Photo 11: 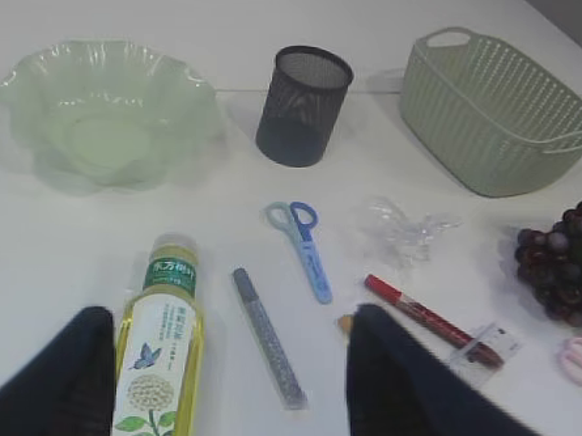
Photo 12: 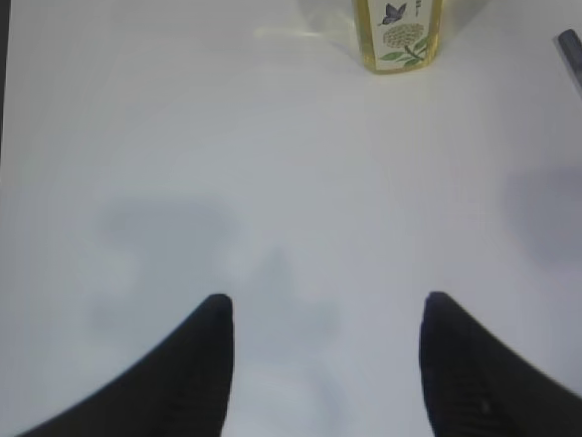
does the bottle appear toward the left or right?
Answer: Right.
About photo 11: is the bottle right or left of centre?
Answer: Left.
